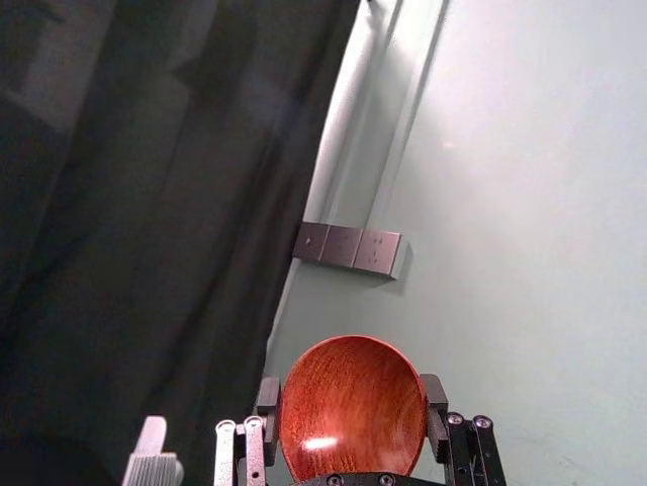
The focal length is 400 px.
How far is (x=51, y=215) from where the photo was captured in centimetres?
68.2

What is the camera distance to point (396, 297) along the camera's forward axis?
773 millimetres

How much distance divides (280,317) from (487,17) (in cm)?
78.9

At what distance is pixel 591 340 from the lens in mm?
575

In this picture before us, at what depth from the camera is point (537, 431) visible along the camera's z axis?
581 mm

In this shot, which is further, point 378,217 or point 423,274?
point 378,217

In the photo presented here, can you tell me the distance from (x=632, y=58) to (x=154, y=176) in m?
0.85

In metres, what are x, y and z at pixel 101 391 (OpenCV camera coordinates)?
(-0.421, 0.280, 0.750)

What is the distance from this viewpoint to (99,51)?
683 millimetres

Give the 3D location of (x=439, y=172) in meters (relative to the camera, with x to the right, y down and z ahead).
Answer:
(0.234, -0.143, 0.798)

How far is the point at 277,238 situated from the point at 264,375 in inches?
12.30

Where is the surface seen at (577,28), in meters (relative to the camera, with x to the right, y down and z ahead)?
(0.457, -0.385, 0.707)

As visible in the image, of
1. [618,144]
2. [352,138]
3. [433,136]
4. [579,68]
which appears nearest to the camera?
[618,144]

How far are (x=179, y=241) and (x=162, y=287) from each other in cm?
9.7

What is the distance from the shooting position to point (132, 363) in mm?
777

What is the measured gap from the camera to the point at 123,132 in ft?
2.39

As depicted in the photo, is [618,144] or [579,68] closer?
[618,144]

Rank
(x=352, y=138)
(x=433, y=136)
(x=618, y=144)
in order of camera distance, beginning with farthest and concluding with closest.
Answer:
(x=352, y=138) → (x=433, y=136) → (x=618, y=144)

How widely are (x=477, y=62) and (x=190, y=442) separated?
3.266ft

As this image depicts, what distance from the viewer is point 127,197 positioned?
0.75m

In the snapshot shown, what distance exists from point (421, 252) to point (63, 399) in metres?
0.71

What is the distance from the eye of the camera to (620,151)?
2.029 feet
